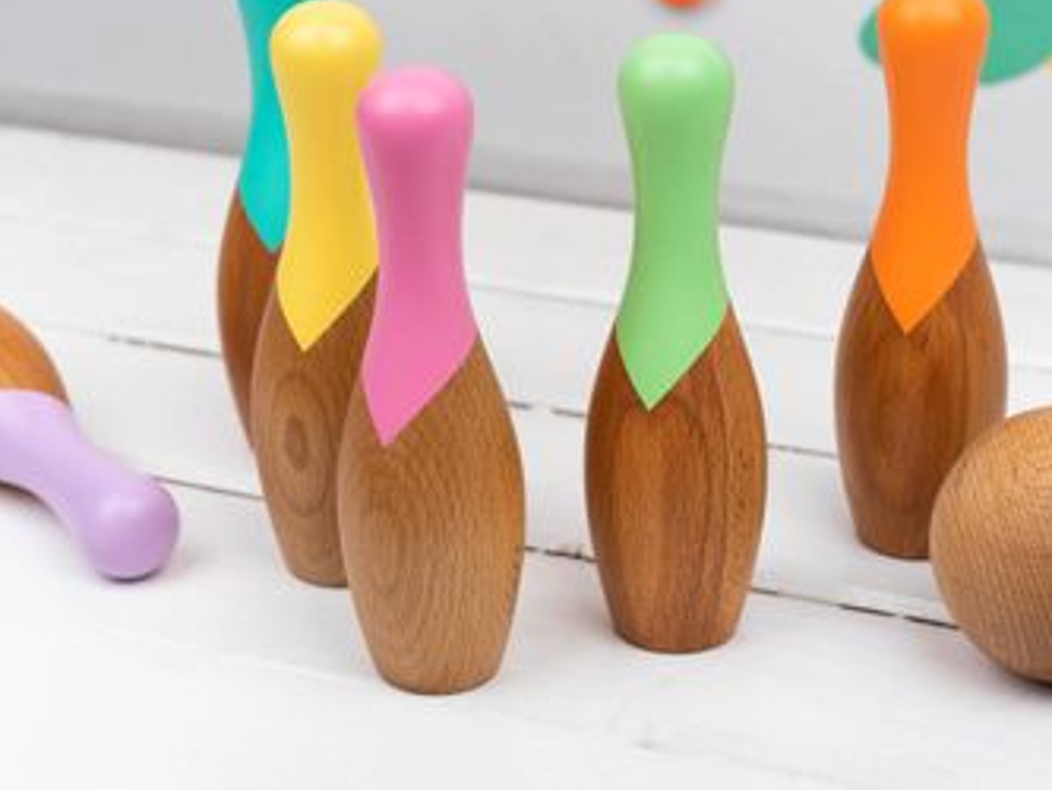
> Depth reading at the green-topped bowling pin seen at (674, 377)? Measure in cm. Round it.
About 104 centimetres
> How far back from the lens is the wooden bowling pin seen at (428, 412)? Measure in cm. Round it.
About 102 centimetres
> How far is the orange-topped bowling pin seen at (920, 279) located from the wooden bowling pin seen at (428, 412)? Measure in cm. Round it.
About 17 centimetres
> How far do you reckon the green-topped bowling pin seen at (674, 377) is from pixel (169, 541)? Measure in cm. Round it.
About 17 centimetres
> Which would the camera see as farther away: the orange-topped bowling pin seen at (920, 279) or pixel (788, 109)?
Pixel (788, 109)
